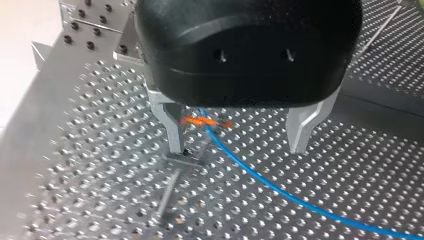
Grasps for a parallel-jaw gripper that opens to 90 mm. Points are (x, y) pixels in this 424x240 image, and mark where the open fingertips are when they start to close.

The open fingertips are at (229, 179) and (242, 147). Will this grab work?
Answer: Yes

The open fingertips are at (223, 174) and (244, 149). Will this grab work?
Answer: Yes

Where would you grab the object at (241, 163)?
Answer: [[236, 175], [249, 159]]

